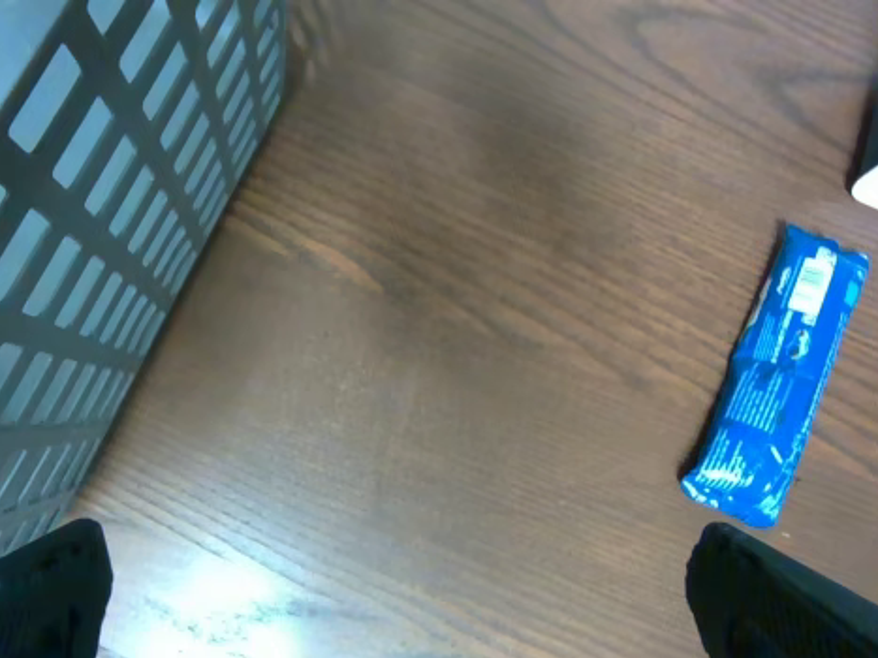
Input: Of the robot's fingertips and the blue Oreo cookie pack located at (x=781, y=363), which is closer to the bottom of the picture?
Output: The robot's fingertips
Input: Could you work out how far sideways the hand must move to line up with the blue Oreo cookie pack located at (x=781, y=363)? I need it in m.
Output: Right: 0.237 metres
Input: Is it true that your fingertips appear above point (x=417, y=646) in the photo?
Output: Yes
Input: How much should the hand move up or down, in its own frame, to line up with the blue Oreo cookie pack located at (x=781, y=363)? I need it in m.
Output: Down: 0.104 metres
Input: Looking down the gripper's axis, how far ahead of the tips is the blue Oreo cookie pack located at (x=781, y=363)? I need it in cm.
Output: 25.7 centimetres
